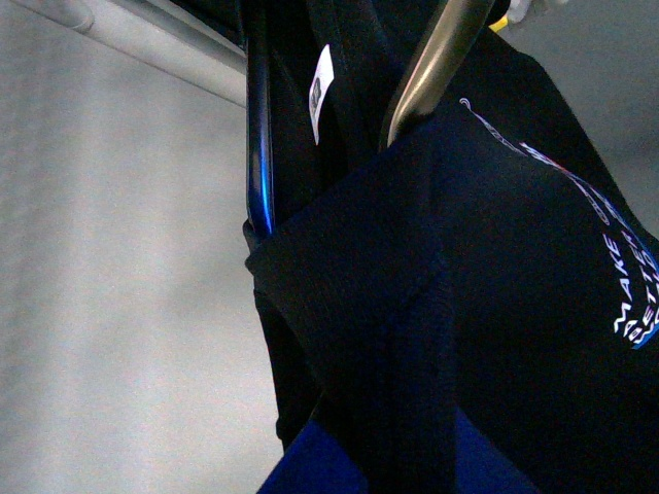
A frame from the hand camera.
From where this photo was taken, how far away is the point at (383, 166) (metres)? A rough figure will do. About 0.07 metres
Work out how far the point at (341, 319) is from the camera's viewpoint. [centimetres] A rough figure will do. About 7 centimetres
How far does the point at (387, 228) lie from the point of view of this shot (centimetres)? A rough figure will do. About 7 centimetres
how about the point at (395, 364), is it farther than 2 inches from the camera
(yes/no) Yes
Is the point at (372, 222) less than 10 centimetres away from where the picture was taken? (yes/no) Yes
